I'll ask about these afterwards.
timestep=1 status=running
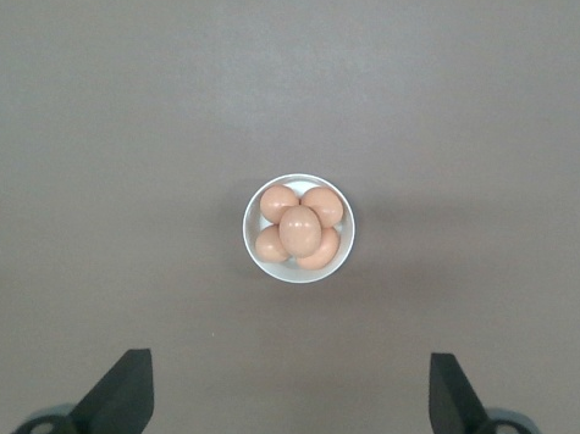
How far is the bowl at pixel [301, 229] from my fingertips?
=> ~32.0 cm.
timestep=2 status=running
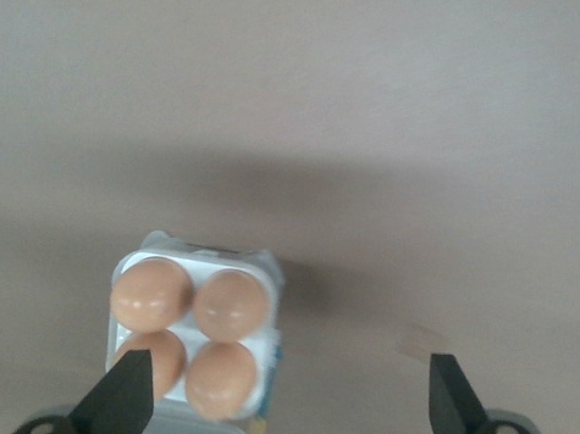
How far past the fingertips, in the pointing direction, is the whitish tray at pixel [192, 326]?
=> ~12.2 cm.
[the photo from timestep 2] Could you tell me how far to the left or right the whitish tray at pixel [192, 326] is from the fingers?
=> Left 7.0 cm.
